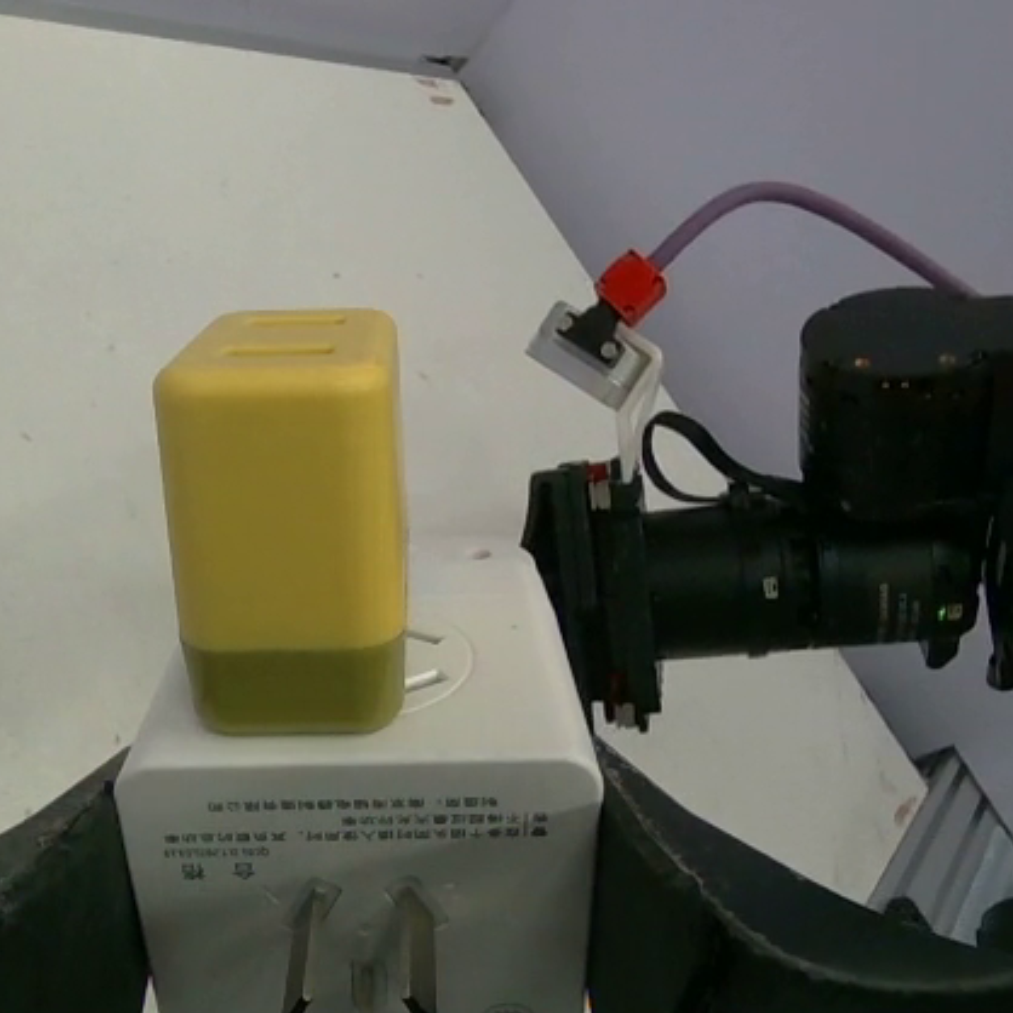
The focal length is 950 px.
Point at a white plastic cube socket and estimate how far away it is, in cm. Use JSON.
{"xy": [464, 805], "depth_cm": 11.2}
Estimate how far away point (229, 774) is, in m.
0.110
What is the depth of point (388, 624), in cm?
10.9
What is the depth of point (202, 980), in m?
0.121
